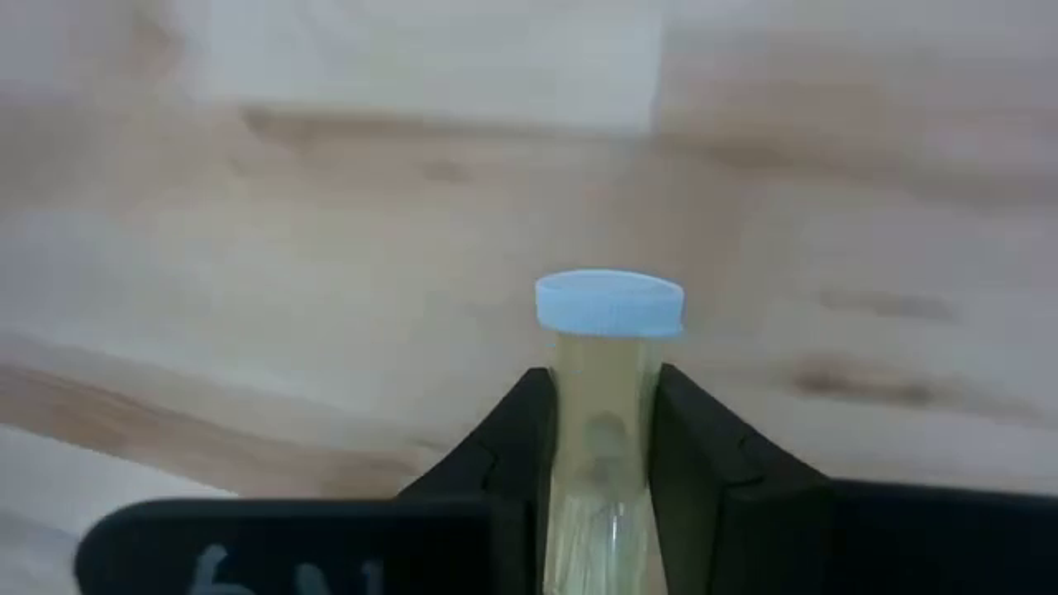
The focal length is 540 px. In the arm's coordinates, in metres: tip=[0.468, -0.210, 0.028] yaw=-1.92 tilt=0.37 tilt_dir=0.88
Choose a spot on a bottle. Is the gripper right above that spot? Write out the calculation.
Bottle: pixel (604, 440)
Where the gripper would land: (614, 346)
Error right in the picture ≈ 0.007 m
Error up in the picture ≈ -0.005 m
Picture right, in the arm's axes = (cos(yaw), sin(yaw)) = (cos(-1.92), sin(-1.92)) = (-0.342, -0.940)
Picture up, in the arm's axes = (-sin(yaw), cos(yaw)) = (0.940, -0.342)
Move = error right × picture right + error up × picture up = 0.007 × (-0.342, -0.940) + (-0.005) × (0.940, -0.342) = (-0.007, -0.005) m
Goal = tip + move = (0.468, -0.210) + (-0.007, -0.005) = (0.461, -0.215) m
Length of the move = √((-0.007)² + (-0.005)²) = 0.009 m
Lined up (within 0.02 m)? 0.009 < 0.02, so yes
